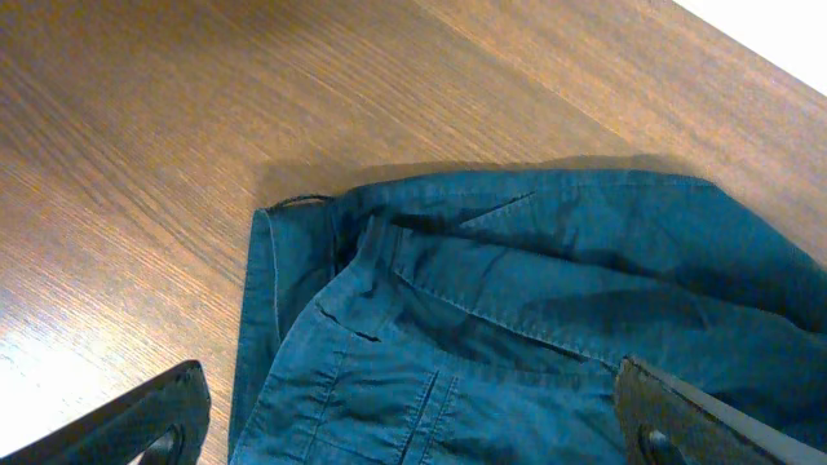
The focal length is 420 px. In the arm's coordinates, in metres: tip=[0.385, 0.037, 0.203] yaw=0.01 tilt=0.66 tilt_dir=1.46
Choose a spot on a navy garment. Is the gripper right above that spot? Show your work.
Navy garment: pixel (458, 292)
Going straight down, the gripper lands at: (383, 338)
Offset right in the picture ≈ 0.053 m
Offset up in the picture ≈ 0.033 m
Picture right, in the arm's axes = (cos(yaw), sin(yaw)) = (cos(0.01), sin(0.01)) = (1.000, 0.010)
Picture up, in the arm's axes = (-sin(yaw), cos(yaw)) = (-0.010, 1.000)
Move = offset right * picture right + offset up * picture up = 0.053 * (1.000, 0.010) + 0.033 * (-0.010, 1.000) = (0.053, 0.034) m
Target = tip + move = (0.385, 0.037) + (0.053, 0.034) = (0.438, 0.071) m
Distance to move = sqrt(0.053^2 + 0.034^2) = 0.063 m
Lined up (within 0.02 m)? 0.063 >= 0.02, so no
